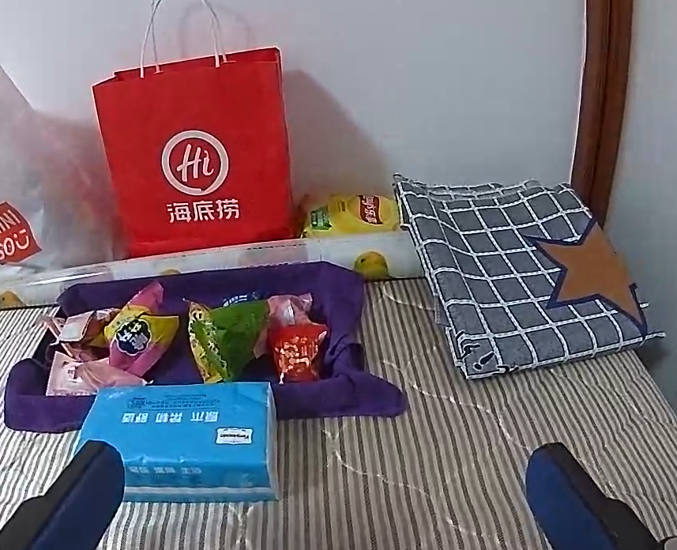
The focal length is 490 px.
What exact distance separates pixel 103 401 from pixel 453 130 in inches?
23.02

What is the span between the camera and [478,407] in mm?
430

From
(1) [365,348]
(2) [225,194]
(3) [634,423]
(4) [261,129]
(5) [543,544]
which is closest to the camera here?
(5) [543,544]

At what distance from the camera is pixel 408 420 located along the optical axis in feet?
1.371

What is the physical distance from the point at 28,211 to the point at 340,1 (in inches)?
19.35

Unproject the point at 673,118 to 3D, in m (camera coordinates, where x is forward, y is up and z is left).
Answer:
(0.502, 0.211, -0.436)

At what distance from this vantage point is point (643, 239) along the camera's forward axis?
60.7cm

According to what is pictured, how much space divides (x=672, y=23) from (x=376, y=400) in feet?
1.956

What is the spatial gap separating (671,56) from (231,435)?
0.669 metres

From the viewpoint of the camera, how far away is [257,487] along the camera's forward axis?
1.092 ft

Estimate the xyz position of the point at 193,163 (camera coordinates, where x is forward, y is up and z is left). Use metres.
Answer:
(0.565, 0.137, 0.175)

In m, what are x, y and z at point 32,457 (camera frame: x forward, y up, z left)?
(0.371, -0.168, 0.290)

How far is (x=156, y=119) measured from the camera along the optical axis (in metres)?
0.530

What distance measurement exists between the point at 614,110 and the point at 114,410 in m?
0.745

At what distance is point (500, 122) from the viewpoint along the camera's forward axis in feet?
2.246

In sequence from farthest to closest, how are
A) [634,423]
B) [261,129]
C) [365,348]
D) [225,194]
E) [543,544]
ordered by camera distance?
[225,194] > [261,129] > [365,348] > [634,423] > [543,544]

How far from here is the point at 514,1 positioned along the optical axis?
585 millimetres

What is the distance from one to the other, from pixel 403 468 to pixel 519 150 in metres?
0.539

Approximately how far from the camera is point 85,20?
0.547 metres

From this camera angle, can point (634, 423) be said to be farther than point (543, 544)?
Yes

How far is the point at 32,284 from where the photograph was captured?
560 millimetres

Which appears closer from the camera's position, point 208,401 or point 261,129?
point 208,401

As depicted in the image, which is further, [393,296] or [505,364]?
[393,296]
